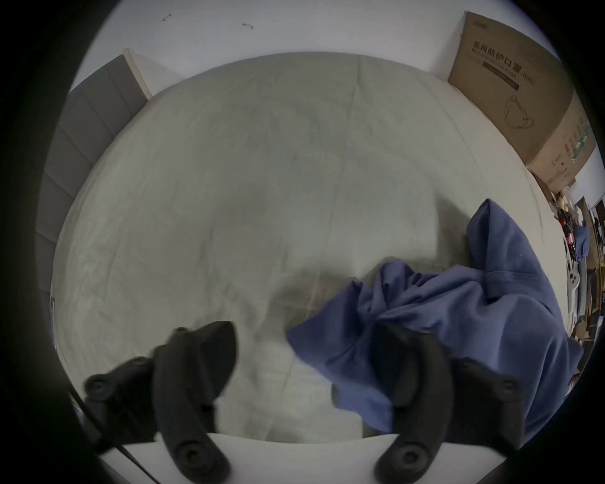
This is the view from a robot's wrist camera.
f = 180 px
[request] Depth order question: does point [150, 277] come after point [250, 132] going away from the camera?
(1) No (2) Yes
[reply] 1
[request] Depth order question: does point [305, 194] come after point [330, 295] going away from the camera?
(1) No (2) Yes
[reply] 2
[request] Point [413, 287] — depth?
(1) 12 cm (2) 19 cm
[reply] 1
